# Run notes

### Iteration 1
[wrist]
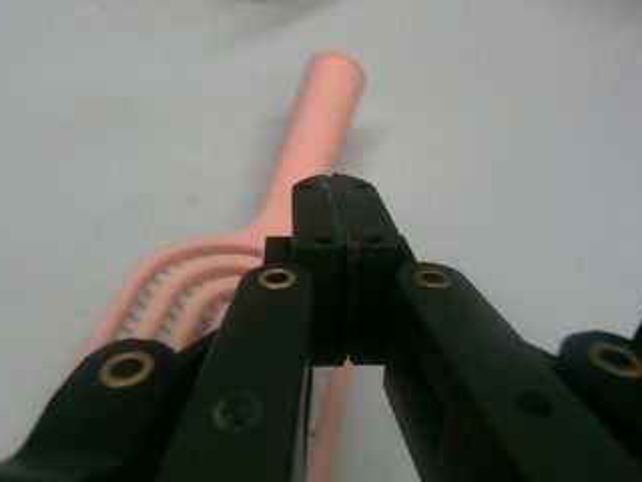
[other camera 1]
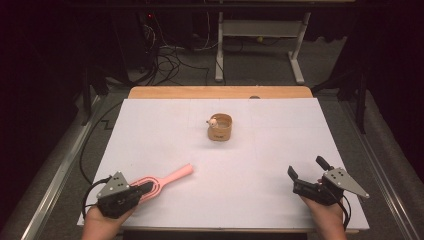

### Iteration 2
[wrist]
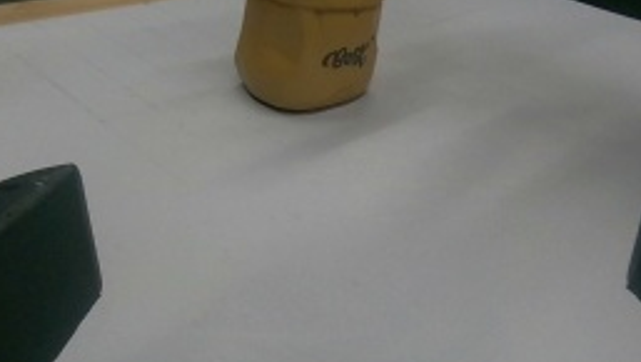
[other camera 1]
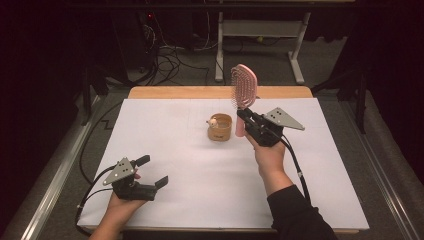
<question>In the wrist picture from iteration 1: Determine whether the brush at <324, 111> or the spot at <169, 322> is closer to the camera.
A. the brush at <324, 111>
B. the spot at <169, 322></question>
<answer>B. the spot at <169, 322></answer>
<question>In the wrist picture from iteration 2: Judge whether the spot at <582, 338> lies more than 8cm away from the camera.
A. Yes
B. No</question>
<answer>A. Yes</answer>
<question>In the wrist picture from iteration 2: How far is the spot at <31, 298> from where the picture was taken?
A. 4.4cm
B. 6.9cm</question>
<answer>B. 6.9cm</answer>
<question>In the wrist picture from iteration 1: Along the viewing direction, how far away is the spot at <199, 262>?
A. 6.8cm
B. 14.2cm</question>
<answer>B. 14.2cm</answer>
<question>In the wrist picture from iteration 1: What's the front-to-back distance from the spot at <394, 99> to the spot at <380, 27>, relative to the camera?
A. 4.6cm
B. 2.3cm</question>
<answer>A. 4.6cm</answer>
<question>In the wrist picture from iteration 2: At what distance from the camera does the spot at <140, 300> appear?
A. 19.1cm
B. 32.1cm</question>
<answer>A. 19.1cm</answer>
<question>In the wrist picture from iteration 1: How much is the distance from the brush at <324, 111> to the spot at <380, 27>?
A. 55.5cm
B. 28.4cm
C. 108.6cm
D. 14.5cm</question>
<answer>D. 14.5cm</answer>
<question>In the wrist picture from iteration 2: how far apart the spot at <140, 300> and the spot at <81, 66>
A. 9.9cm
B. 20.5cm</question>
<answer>B. 20.5cm</answer>
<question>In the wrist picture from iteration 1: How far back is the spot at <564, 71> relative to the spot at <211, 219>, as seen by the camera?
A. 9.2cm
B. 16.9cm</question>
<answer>A. 9.2cm</answer>
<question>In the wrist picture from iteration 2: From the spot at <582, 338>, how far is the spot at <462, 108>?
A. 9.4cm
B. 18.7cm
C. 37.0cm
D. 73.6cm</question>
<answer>B. 18.7cm</answer>
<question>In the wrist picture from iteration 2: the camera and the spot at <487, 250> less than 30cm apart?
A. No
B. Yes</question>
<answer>B. Yes</answer>
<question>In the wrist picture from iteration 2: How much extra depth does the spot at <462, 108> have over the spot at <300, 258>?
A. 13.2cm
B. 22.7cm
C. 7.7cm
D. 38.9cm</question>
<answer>A. 13.2cm</answer>
